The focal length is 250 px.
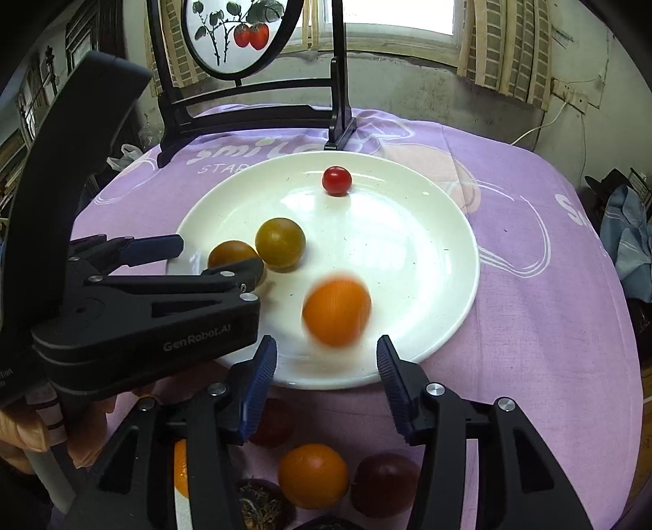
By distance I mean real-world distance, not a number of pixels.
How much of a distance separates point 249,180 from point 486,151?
14.62 inches

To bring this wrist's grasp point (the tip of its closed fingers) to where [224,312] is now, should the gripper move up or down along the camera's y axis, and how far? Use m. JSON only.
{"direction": "up", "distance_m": 0.024}

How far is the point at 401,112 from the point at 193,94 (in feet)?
3.264

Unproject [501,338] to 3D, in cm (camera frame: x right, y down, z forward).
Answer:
(13.3, 4.6, 15.5)

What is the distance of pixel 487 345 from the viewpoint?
155mm

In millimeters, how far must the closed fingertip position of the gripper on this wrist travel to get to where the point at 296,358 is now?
34

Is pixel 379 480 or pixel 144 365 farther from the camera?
pixel 379 480

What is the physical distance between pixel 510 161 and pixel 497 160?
3.5cm

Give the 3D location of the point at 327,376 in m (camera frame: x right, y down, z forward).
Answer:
(0.000, 0.051, 0.124)

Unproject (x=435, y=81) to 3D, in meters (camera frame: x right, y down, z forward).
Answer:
(0.388, -0.708, 0.635)

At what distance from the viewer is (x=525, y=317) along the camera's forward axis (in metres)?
0.160

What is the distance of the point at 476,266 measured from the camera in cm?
16.0

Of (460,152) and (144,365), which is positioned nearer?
(144,365)

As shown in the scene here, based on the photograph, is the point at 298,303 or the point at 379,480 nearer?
the point at 379,480

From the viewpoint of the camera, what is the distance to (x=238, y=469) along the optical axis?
11.5 centimetres

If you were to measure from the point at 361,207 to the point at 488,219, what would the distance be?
0.464ft

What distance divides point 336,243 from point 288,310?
7.5 centimetres

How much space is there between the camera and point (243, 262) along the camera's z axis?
0.447 ft

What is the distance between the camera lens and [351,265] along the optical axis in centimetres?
20.0

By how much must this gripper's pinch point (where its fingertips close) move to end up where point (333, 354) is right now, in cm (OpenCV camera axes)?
(0.3, 1.2, 2.5)

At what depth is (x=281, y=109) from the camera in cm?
33.2

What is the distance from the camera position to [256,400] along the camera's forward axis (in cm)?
8.0

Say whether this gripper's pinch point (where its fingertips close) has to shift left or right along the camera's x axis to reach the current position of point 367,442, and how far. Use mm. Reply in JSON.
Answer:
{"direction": "right", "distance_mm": 23}

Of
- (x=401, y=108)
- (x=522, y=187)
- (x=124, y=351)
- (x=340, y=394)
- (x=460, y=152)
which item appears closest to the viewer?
(x=124, y=351)

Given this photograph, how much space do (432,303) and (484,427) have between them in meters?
0.112

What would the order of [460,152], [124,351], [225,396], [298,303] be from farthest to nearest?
1. [460,152]
2. [298,303]
3. [225,396]
4. [124,351]

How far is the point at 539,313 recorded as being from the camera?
159 millimetres
